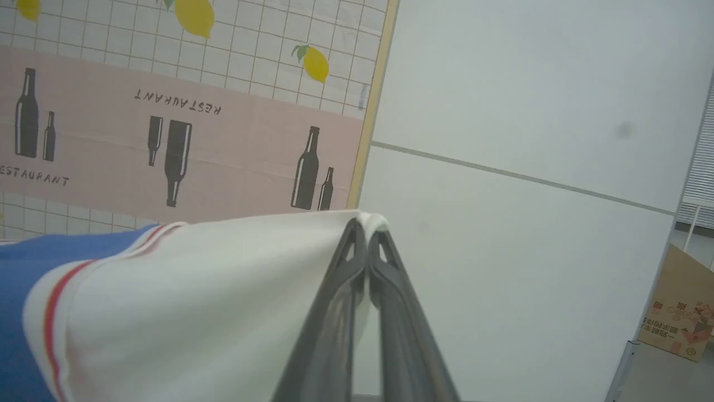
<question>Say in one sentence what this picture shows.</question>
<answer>A gripper pinches a white and blue cloth with red stripes in front of a pale panelled wall and a hanging sheet printed with lemons and bottles.</answer>
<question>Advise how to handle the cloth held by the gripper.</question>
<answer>Keep a firm grip on the pinched end and move slowly so the fabric doesn't slip or snag.</answer>
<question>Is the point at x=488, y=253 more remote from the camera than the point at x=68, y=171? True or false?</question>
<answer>true</answer>
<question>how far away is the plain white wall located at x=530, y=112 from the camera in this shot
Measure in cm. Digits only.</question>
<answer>76.8</answer>
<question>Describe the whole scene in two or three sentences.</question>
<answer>In the foreground, the dark jaws of a gripper hold the end of a white cloth that has red stripes and a blue section. Behind it on the left is a covering with a grid, yellow lemons and a pink band printed with dark bottles and the word RESTAURANT, while large plain white panels fill the middle and right. A brown cardboard box with printing on it is at the right edge.</answer>
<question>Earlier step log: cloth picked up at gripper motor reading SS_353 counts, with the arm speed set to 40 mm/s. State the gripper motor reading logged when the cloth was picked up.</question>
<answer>SS_353 counts</answer>
